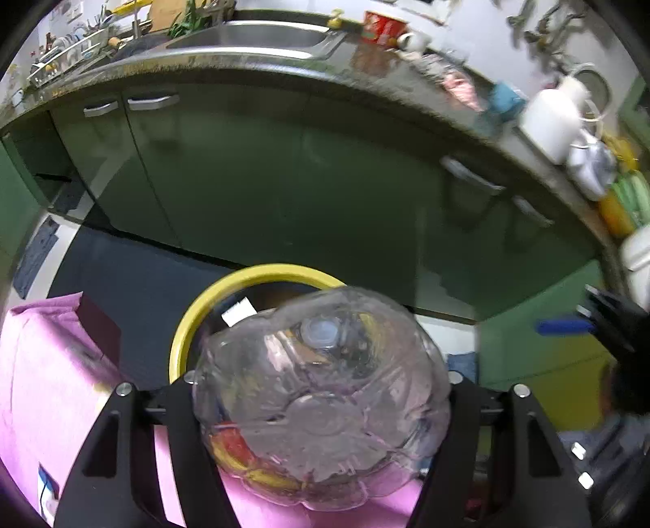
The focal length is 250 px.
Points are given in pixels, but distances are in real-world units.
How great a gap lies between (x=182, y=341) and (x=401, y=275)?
2.102ft

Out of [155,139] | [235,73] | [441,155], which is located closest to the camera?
[235,73]

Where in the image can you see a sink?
[260,37]

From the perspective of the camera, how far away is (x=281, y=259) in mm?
778

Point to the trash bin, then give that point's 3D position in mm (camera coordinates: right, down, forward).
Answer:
(243, 275), at (-82, 10, 252)

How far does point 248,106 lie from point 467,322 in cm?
114.3

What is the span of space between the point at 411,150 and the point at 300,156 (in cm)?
19.3

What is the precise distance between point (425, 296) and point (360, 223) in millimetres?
439

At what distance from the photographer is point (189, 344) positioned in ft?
0.701

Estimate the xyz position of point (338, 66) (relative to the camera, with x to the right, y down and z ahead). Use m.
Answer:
(0.025, -0.313, 0.299)

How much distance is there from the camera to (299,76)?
278 millimetres

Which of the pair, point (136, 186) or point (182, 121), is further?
point (136, 186)

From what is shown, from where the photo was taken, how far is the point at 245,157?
43.6 cm

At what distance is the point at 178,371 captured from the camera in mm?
191

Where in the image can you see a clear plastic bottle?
(325, 402)

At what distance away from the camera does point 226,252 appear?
0.803m

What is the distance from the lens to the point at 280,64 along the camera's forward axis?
274 mm

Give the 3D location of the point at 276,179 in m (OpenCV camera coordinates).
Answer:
(-0.094, -0.176, 0.477)

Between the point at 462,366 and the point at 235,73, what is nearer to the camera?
the point at 235,73

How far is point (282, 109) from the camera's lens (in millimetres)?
334
